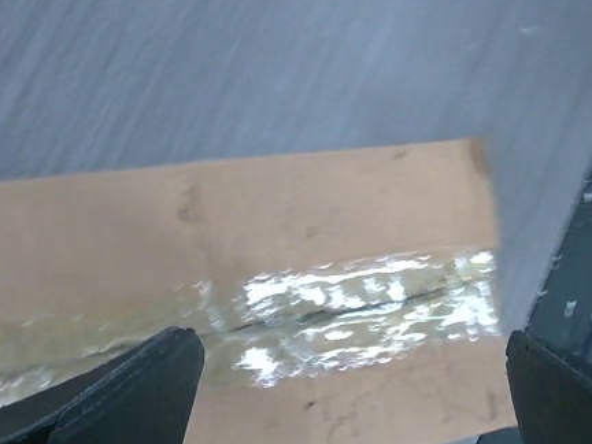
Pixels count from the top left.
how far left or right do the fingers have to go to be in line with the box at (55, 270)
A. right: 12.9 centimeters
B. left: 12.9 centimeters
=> B. left: 12.9 centimeters
